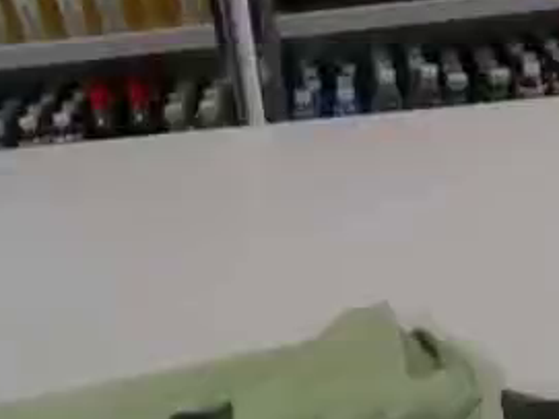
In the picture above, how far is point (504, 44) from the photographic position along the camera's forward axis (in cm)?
145.5

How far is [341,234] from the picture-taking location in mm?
443

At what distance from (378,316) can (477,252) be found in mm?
100

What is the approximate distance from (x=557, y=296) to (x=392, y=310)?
0.311 ft

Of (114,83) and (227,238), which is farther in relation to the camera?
(114,83)

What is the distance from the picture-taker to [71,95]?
60.85 inches

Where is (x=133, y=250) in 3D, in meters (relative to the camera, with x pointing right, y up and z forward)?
(-0.095, -0.028, 0.462)

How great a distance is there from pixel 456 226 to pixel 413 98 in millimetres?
930

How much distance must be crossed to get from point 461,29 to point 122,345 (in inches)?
51.11

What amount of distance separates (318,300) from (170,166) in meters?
0.24

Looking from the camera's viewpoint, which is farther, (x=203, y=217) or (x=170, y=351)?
(x=203, y=217)

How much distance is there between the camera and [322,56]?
1520mm

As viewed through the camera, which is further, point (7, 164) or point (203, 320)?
point (7, 164)

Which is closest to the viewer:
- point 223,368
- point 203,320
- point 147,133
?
point 223,368

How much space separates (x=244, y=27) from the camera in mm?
1189

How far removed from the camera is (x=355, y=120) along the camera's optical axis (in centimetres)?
60.8

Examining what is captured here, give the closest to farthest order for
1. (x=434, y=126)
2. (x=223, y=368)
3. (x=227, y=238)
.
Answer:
(x=223, y=368) → (x=227, y=238) → (x=434, y=126)

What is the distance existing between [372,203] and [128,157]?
0.768 feet

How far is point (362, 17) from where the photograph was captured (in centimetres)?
125.3

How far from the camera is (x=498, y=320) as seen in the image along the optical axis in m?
0.34

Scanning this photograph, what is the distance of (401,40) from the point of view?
4.870 ft

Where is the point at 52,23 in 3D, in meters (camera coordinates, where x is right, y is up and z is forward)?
(-0.410, 0.336, 1.336)

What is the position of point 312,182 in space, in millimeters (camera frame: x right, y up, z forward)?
(26, 19, 513)
